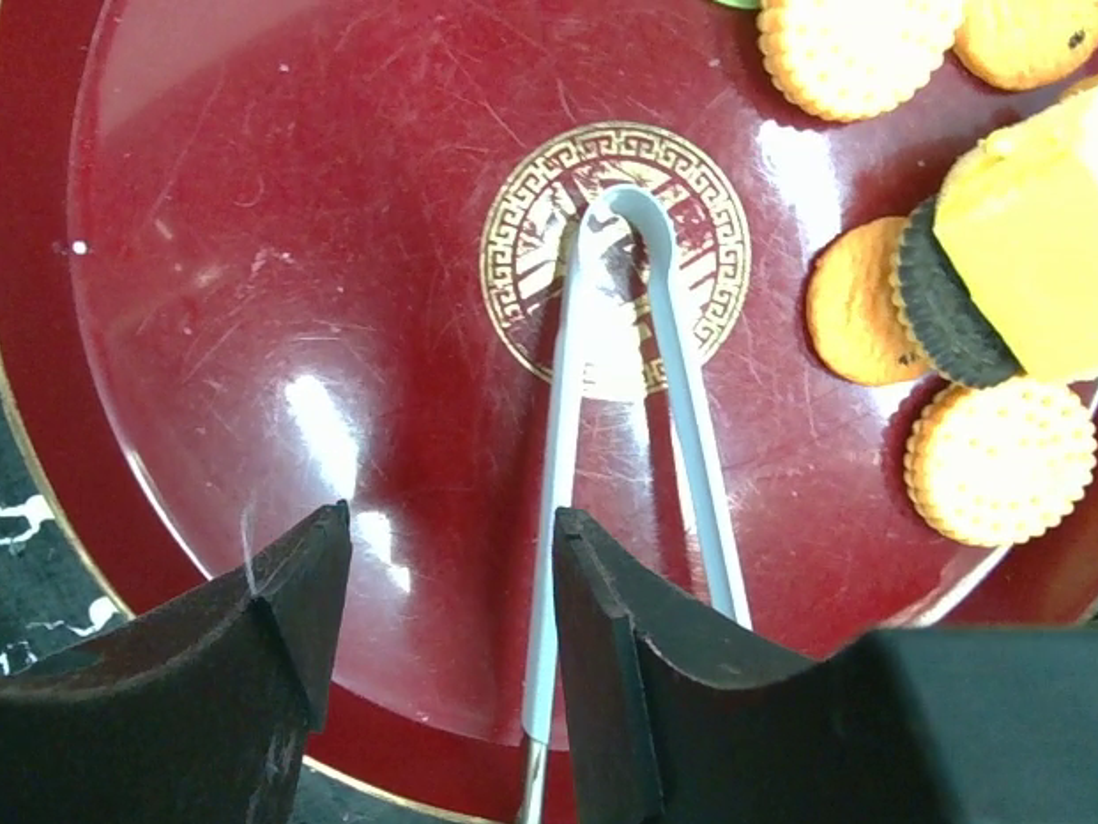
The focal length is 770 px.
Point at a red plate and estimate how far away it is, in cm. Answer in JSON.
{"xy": [289, 177], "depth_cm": 19.2}
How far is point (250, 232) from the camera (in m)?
0.20
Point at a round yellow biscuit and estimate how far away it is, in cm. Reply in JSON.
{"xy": [1001, 442], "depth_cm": 19.8}
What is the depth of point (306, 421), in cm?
20.4
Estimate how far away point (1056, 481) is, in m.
0.20
